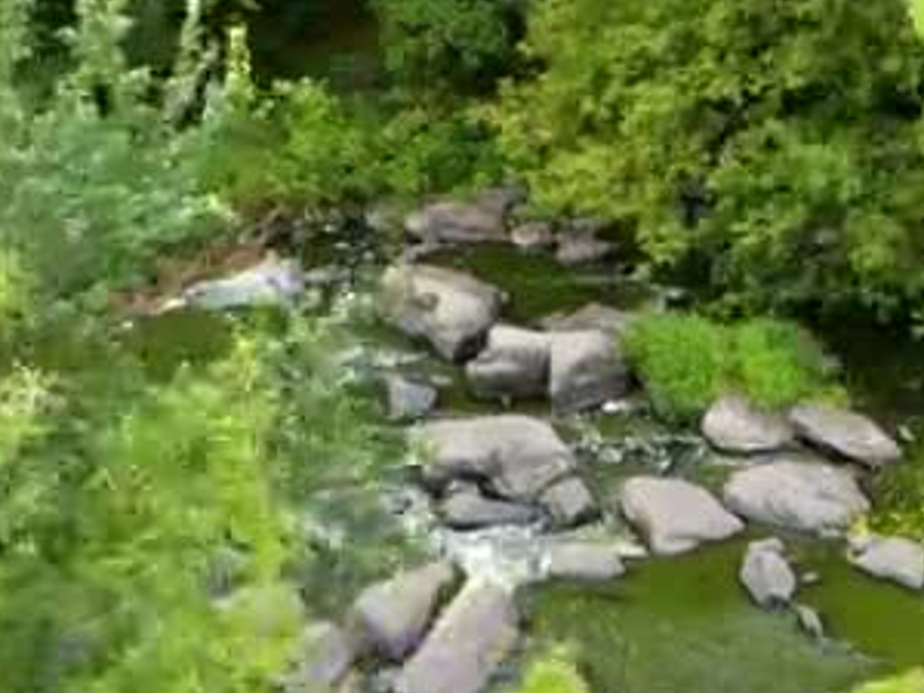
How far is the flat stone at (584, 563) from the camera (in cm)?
901.6
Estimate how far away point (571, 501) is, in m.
9.41
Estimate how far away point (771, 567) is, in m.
8.85
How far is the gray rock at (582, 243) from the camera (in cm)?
1239.1
